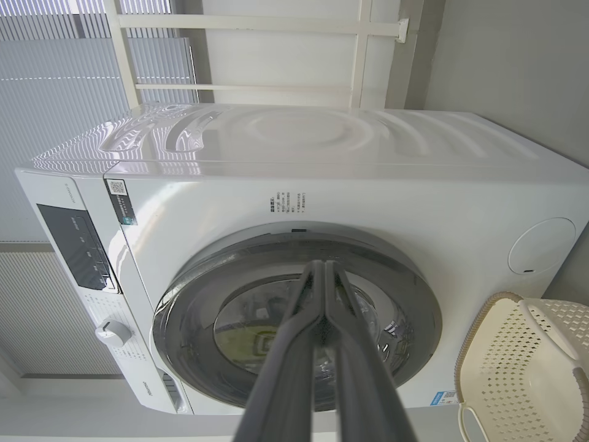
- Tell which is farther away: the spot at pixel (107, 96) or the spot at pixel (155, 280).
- the spot at pixel (107, 96)
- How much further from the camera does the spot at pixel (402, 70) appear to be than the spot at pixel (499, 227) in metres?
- 0.580 m
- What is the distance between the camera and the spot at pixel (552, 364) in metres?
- 0.493 m
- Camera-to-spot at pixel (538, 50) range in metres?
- 0.509 m
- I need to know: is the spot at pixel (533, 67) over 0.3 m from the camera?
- yes
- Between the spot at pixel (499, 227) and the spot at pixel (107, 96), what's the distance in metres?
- 1.266 m
